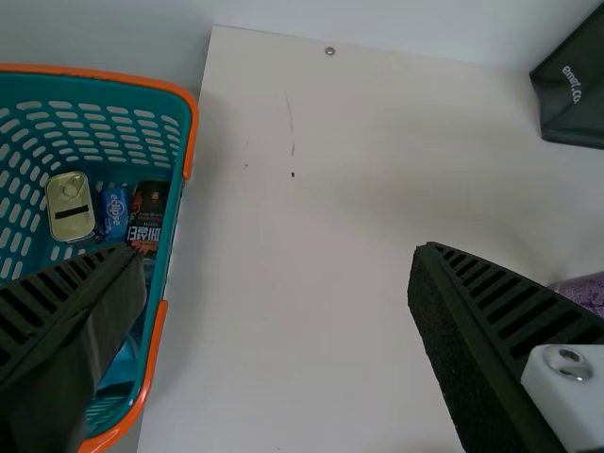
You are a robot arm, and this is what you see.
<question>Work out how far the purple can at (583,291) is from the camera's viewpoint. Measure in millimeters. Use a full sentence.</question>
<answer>The distance from the camera to the purple can at (583,291) is 387 mm.</answer>
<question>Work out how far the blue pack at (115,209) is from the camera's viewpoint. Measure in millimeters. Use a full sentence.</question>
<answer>The distance from the camera to the blue pack at (115,209) is 524 mm.</answer>
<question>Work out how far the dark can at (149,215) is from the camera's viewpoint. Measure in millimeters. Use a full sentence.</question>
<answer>The distance from the camera to the dark can at (149,215) is 485 mm.</answer>
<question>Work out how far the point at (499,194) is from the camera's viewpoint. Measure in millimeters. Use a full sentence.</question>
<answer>The distance from the camera to the point at (499,194) is 488 mm.</answer>
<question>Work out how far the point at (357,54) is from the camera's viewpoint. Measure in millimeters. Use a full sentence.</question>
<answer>The distance from the camera to the point at (357,54) is 534 mm.</answer>
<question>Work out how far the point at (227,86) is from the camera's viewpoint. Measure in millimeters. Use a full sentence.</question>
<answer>The distance from the camera to the point at (227,86) is 487 mm.</answer>
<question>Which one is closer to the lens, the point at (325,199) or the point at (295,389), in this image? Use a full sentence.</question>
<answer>Comparing the point at (325,199) with the point at (295,389), the nearer to the camera is the point at (295,389).</answer>
